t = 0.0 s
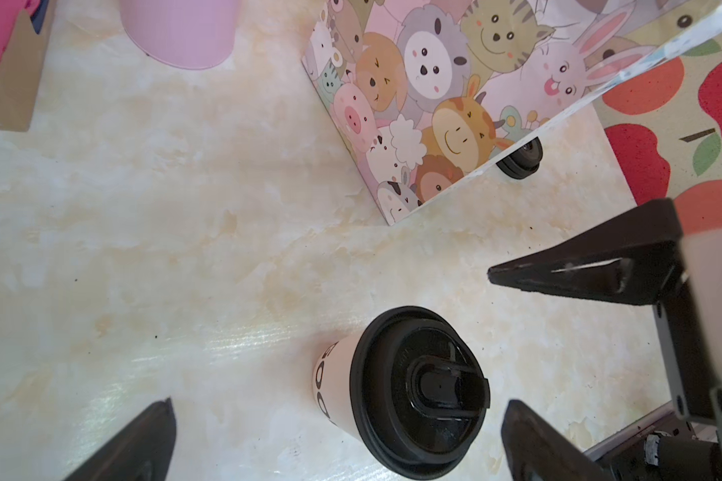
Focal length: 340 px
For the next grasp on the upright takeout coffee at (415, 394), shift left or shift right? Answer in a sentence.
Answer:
Relative to the end effector, the upright takeout coffee at (415, 394) falls on the right.
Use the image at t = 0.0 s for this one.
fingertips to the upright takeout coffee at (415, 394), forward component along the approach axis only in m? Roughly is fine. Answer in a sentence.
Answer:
For the fingertips to be even with the upright takeout coffee at (415, 394), the arm must advance 0.07 m.
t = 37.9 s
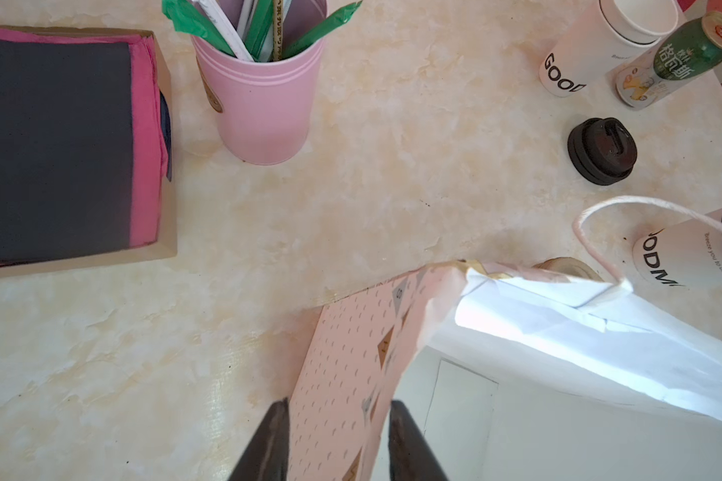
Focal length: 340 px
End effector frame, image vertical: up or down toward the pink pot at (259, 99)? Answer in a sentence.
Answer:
To face the pink pot at (259, 99) head-on, the arm should shift in its camera frame up.
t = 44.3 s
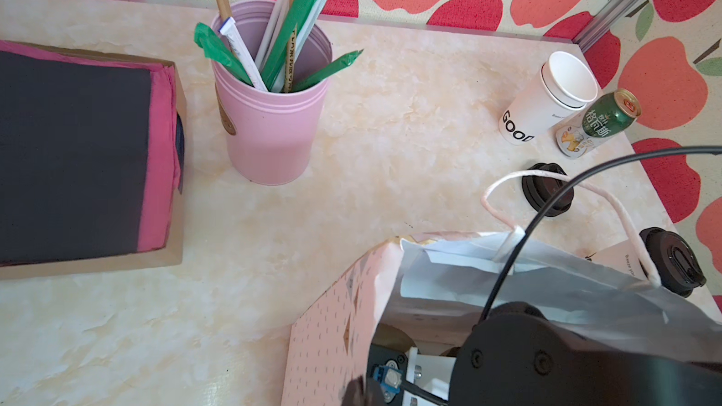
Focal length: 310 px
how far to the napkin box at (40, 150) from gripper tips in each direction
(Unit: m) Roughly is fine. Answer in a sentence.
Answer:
Reaching the napkin box at (40, 150) means the fingers travel 0.30 m to the left, 0.01 m up and 0.23 m forward.
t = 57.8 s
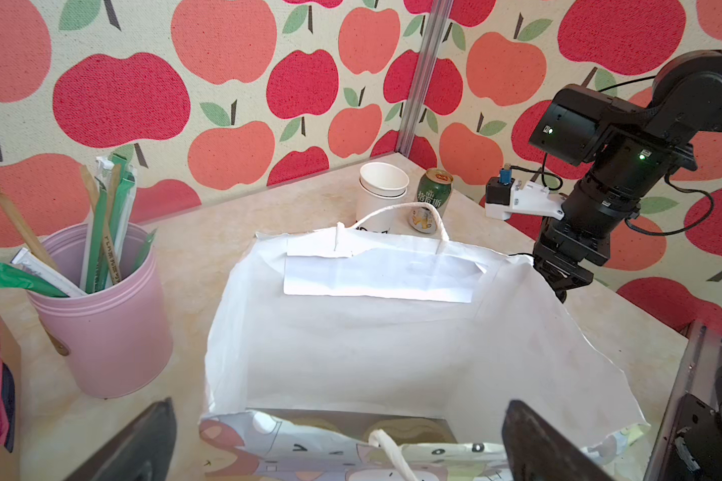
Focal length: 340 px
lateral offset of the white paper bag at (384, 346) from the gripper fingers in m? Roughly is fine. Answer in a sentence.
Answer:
The side offset from the fingertips to the white paper bag at (384, 346) works out to 0.05 m to the right.
